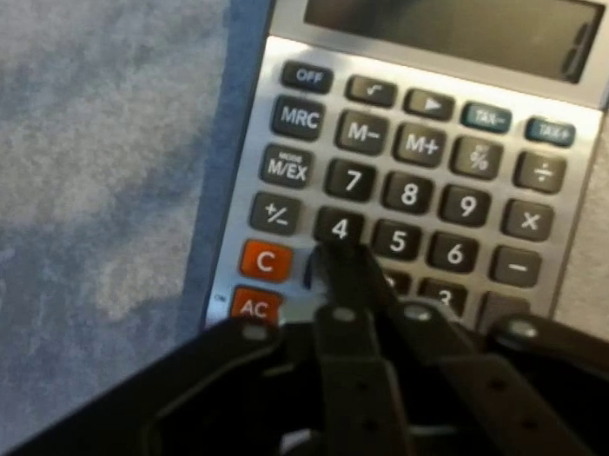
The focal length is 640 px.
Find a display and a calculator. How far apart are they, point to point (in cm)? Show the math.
Display: at (407, 3), depth ≈ 18.2 cm
Calculator: at (456, 11), depth ≈ 18.2 cm
Offset across the image ≈ 1.4 cm
Depth offset = 18.2 − 18.2 = 0.0 cm
Total distance = √(offset across the image² + depth offset²) = √(1.4² + 0.0²) = 1.4 cm
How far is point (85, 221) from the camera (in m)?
0.199
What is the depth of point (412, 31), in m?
0.184
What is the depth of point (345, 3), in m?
0.182
